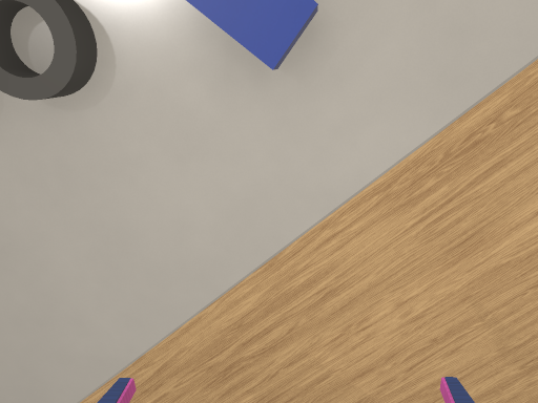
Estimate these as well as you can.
Q: Would the gripper still be short of the block after advancing 20 centimetres in the direction it points?
A: No.
Q: Which way is the block, left or right of the gripper jaws?
A: Left.
Q: What is the Euclidean distance from the gripper fingertips to the spot at pixel (398, 71)?
A: 15.6 centimetres.
Q: how much to move the arm left or right and up or down so it lines up with the spot at pixel (255, 151)
A: Left: 2.3 centimetres, up: 5.0 centimetres.
Q: Please report the distance between the fingertips and the spot at pixel (67, 293).
A: 19.1 centimetres.
